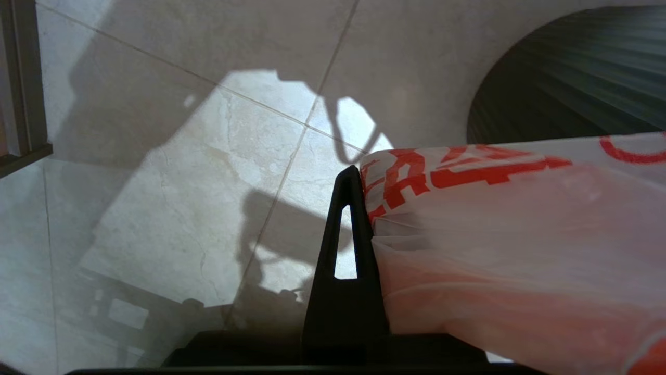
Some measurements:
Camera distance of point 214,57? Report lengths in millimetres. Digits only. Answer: 345
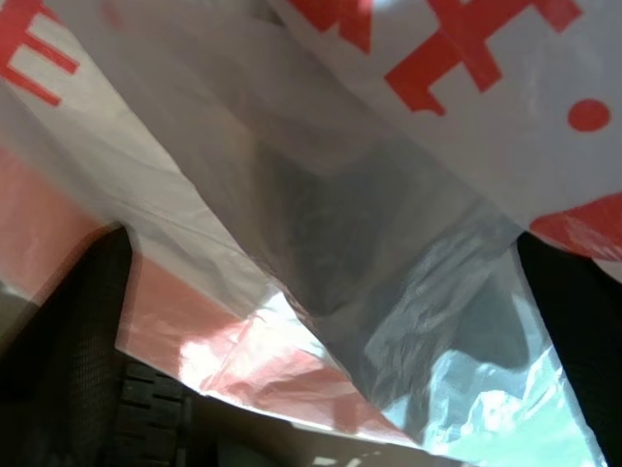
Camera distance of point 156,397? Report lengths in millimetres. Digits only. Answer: 435
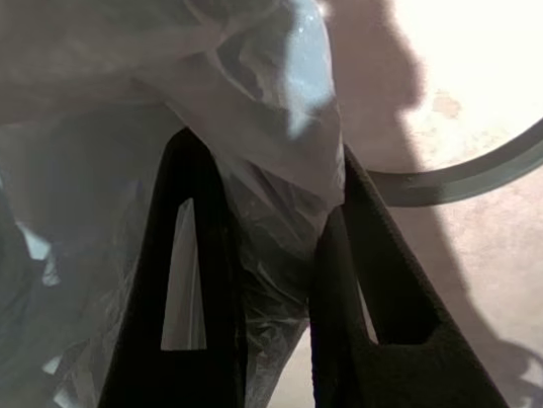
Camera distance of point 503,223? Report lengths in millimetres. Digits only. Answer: 467
